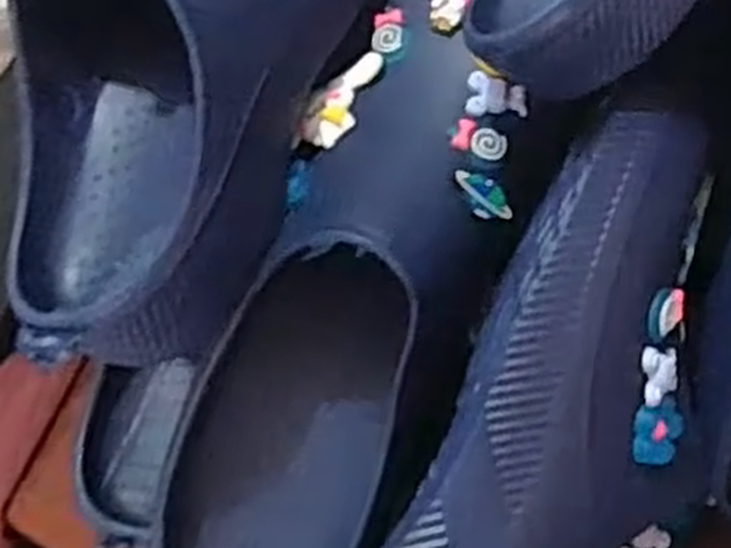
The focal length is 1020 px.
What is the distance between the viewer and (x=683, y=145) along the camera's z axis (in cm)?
36.2

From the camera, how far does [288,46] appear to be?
1.314 feet

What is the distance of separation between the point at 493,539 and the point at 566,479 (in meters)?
0.029

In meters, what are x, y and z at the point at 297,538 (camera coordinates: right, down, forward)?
(-0.022, 0.107, 0.461)

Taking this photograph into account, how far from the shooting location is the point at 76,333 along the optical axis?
1.280ft

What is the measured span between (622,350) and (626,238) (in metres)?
0.039

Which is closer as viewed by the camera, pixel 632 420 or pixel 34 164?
pixel 632 420

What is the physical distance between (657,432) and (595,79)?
126mm

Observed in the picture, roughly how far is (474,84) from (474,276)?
0.260 ft

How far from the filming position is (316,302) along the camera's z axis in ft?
1.723

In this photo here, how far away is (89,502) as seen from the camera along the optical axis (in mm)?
540

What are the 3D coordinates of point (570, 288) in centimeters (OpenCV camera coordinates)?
(6.8, 0.5, 33.5)

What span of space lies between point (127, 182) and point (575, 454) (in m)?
0.214

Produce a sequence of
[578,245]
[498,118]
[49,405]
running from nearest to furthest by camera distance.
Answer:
[578,245] < [498,118] < [49,405]

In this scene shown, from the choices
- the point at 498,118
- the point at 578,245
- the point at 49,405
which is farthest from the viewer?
the point at 49,405

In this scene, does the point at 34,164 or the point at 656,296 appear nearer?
the point at 656,296

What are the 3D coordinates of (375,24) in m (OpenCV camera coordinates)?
(0.006, -0.107, 0.439)

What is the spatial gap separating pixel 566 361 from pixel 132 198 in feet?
0.642

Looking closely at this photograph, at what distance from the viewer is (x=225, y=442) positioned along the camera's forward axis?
53.0cm

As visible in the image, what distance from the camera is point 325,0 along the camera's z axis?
1.352ft

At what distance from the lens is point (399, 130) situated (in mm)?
420

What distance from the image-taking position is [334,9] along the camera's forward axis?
41.9 cm
